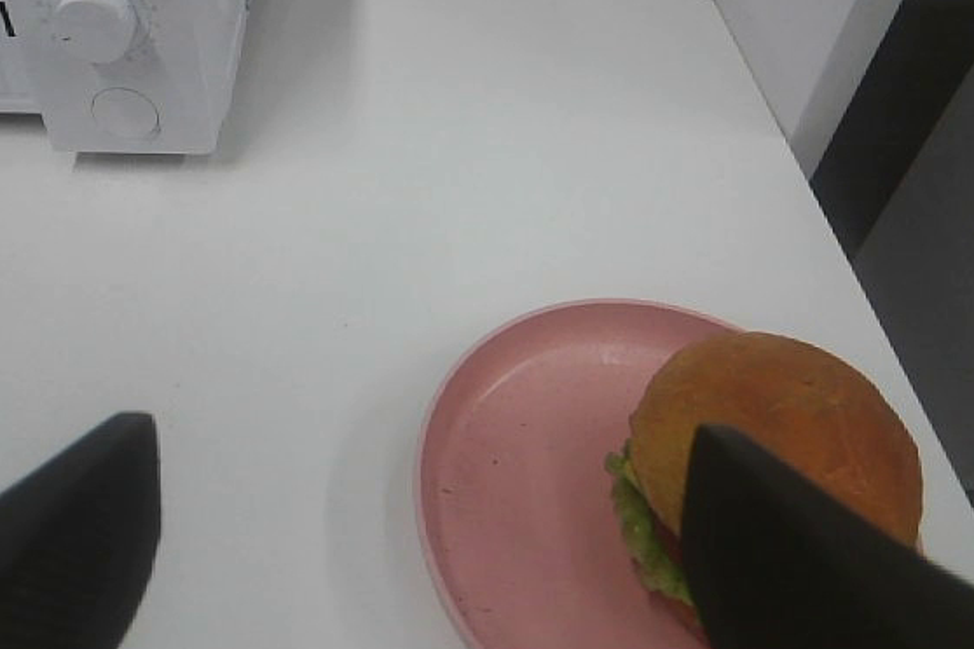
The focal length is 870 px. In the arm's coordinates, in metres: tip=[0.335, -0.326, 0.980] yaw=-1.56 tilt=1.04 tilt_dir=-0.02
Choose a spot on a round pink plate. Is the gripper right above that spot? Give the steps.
Round pink plate: pixel (541, 594)
Where the gripper would land: below the image
Offset right in the image ≈ 0.062 m
Offset up in the image ≈ 0.057 m
Image right, in the arm's axes = (cos(yaw), sin(yaw)) = (cos(-1.56), sin(-1.56)) = (0.011, -1.000)
Image up, in the arm's axes = (-sin(yaw), cos(yaw)) = (1.000, 0.011)
Move = offset right · image right + offset up · image up = 0.062 · (0.011, -1.000) + 0.057 · (1.000, 0.011) = (0.058, -0.061) m
Goal = tip + move = (0.335, -0.326) + (0.058, -0.061) = (0.393, -0.387) m
Length of the move = √(0.058² + (-0.061)²) = 0.084 m
Lined up (within 0.02 m)? 0.084 ≥ 0.02, so no
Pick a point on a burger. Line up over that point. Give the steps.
Burger: pixel (805, 405)
Where the gripper would land: below the image
Offset right in the image ≈ 0.126 m
Offset up in the image ≈ 0.082 m
Image right, in the arm's axes = (cos(yaw), sin(yaw)) = (cos(-1.56), sin(-1.56)) = (0.011, -1.000)
Image up, in the arm's axes = (-sin(yaw), cos(yaw)) = (1.000, 0.011)
Move = offset right · image right + offset up · image up = 0.126 · (0.011, -1.000) + 0.082 · (1.000, 0.011) = (0.083, -0.125) m
Goal = tip + move = (0.335, -0.326) + (0.083, -0.125) = (0.418, -0.451) m
Length of the move = √(0.083² + (-0.125)²) = 0.150 m
Lined up already (within 0.02 m)? 0.150 ≥ 0.02, so no
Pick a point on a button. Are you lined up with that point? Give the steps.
Button: pixel (123, 110)
Where the gripper would land: below the image
Offset right in the image ≈ -0.150 m
Offset up in the image ≈ 0.316 m
Image right, in the arm's axes = (cos(yaw), sin(yaw)) = (cos(-1.56), sin(-1.56)) = (0.011, -1.000)
Image up, in the arm's axes = (-sin(yaw), cos(yaw)) = (1.000, 0.011)
Move = offset right · image right + offset up · image up = -0.150 · (0.011, -1.000) + 0.316 · (1.000, 0.011) = (0.314, 0.153) m
Goal = tip + move = (0.335, -0.326) + (0.314, 0.153) = (0.649, -0.173) m
Length of the move = √(0.314² + 0.153²) = 0.349 m
Lined up (within 0.02 m)? 0.349 ≥ 0.02, so no
